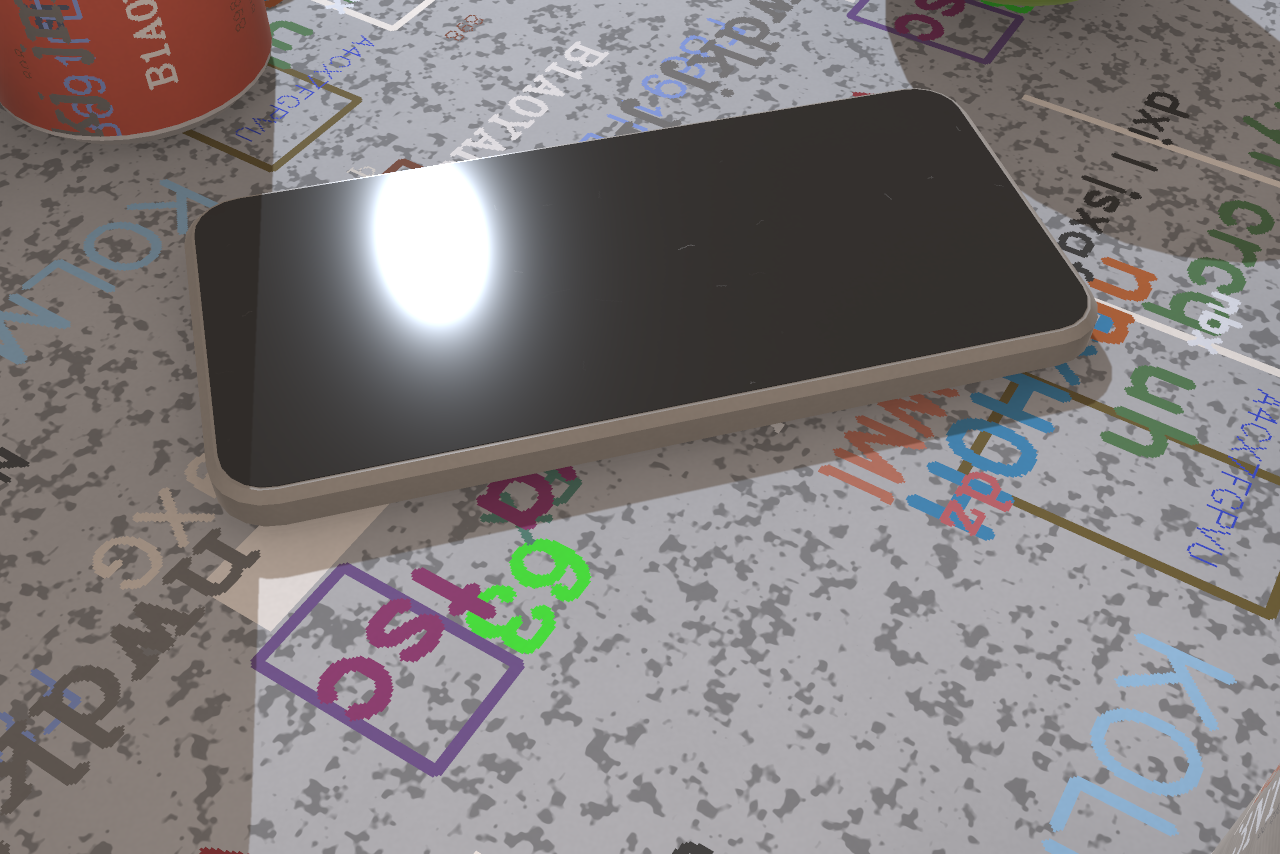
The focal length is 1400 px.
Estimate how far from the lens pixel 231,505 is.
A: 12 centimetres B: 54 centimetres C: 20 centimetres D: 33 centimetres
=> C
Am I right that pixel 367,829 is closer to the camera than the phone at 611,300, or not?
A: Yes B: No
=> A
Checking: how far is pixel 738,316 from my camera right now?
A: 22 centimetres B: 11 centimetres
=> A
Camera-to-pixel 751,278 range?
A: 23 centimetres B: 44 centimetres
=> A
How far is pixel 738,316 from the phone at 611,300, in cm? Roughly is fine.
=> 2 centimetres.
